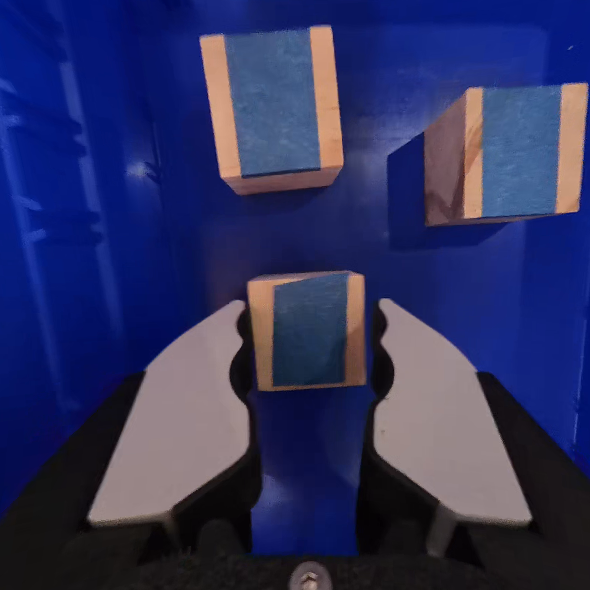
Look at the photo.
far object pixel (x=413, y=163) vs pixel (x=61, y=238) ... Pixel (x=413, y=163)
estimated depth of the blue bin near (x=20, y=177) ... 0.086 m
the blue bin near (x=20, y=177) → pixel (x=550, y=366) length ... 0.206 m
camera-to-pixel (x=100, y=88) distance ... 0.120 m
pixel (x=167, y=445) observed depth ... 0.072 m
